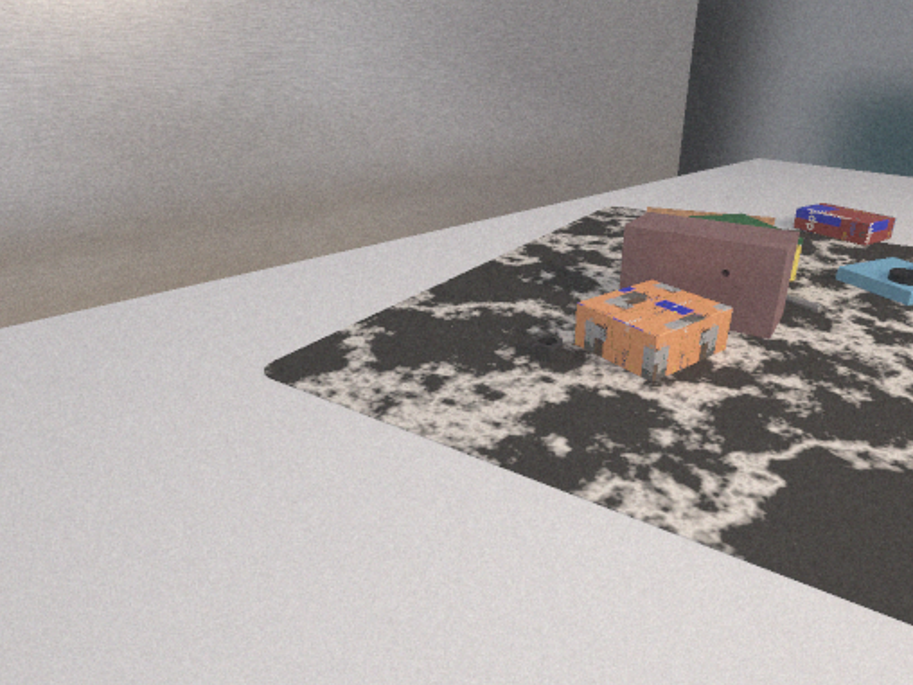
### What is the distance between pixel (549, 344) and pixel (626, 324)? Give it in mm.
57

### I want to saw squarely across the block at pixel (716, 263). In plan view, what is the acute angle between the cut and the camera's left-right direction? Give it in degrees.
53

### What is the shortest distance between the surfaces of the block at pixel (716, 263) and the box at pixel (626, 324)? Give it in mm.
11

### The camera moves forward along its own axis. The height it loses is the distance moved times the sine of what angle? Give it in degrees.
25

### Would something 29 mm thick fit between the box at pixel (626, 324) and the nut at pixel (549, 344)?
no

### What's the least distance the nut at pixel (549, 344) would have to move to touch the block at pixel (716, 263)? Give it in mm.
95

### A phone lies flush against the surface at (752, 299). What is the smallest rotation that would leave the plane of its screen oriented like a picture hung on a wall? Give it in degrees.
0

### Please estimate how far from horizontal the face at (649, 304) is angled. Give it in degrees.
0

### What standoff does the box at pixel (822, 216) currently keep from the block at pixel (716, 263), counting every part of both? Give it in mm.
251

